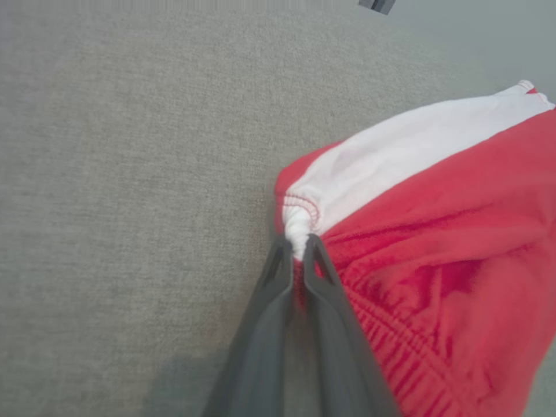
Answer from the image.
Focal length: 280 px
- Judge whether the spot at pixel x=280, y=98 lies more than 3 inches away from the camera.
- yes
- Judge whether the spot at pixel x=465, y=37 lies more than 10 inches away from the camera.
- yes
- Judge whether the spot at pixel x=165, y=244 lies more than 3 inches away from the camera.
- yes
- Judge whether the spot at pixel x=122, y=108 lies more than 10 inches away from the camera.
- no
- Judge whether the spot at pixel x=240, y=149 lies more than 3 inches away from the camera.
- yes
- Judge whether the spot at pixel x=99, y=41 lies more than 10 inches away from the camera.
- no
